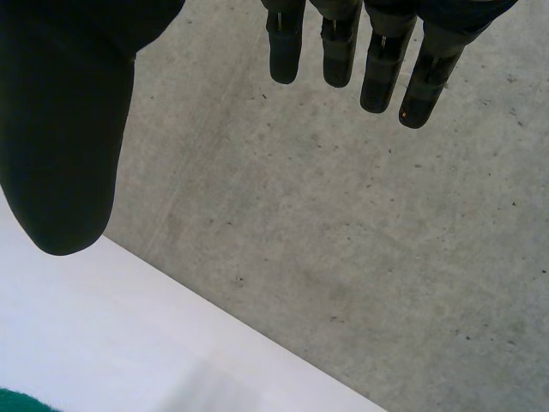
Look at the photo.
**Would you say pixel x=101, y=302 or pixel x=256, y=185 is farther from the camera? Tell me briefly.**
Between pixel x=256, y=185 and pixel x=101, y=302, the one that lies farther from the camera is pixel x=256, y=185.

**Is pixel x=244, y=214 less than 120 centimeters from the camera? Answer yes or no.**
Yes

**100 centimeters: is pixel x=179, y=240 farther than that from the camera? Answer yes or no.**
No

